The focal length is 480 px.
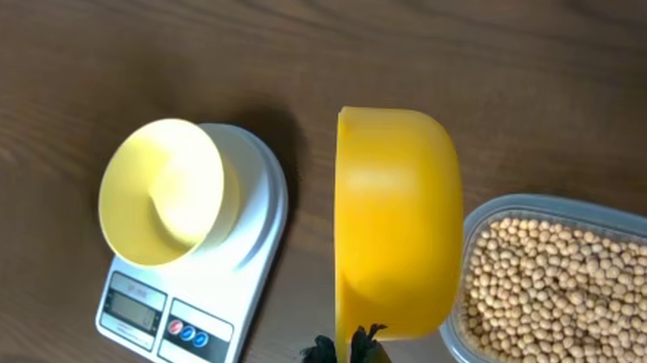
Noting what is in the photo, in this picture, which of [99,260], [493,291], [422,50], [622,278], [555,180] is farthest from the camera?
[99,260]

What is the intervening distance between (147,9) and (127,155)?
8.88 inches

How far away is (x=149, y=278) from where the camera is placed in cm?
43.1

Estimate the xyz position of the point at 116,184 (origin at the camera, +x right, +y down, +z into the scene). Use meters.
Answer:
(-0.173, 0.003, 0.402)

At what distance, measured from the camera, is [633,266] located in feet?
0.923

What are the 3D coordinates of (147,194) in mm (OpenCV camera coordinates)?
(-155, 12, 423)

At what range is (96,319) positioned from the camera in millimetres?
446

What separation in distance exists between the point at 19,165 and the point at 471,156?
0.498m

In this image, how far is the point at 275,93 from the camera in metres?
0.462

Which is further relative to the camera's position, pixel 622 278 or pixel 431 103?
pixel 431 103

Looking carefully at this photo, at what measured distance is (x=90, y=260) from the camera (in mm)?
485

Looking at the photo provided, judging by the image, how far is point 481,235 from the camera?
0.315 m

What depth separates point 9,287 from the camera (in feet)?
1.682

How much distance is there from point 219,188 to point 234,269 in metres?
0.080

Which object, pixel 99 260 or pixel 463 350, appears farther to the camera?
pixel 99 260

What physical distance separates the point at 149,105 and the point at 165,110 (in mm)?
23

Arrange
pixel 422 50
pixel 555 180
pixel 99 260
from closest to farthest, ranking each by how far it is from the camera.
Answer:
pixel 555 180 → pixel 422 50 → pixel 99 260

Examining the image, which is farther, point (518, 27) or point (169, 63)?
point (169, 63)

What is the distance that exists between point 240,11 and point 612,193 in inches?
15.06

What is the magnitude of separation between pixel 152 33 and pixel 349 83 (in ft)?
0.801

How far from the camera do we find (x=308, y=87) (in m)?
0.452

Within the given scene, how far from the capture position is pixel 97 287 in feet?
1.553

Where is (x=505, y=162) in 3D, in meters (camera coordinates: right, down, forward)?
(0.143, -0.015, 0.374)
